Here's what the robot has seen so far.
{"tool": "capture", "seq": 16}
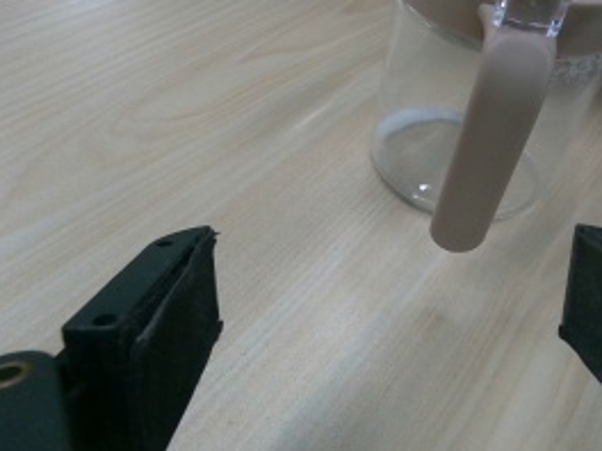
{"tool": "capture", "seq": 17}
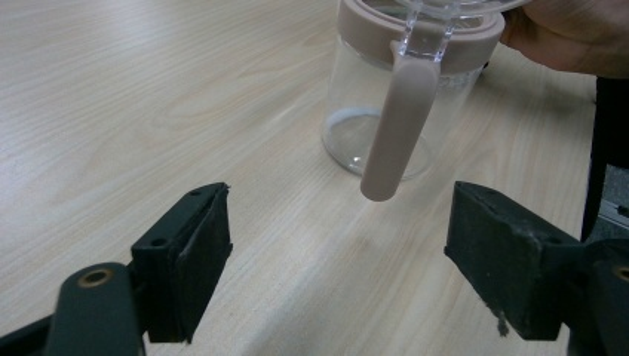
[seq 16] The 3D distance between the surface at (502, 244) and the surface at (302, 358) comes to 9.2 cm.
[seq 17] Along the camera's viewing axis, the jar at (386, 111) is 13.1 cm out.
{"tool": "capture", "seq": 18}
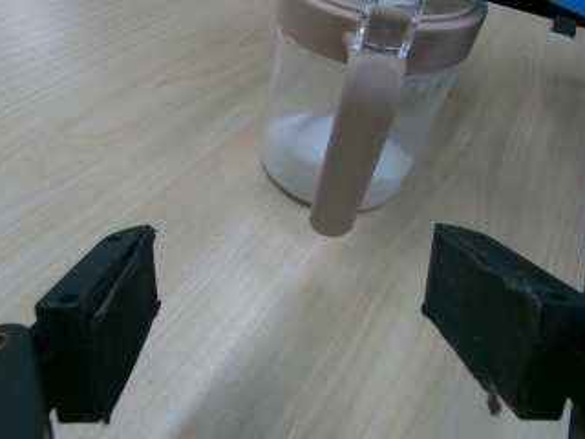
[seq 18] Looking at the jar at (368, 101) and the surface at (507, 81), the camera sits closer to the jar at (368, 101).
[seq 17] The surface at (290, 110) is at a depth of 24.4 cm.
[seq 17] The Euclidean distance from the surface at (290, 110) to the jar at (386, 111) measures 12.5 cm.
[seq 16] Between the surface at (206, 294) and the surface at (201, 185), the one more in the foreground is the surface at (206, 294).
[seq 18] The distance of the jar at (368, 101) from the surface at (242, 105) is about 14.8 cm.
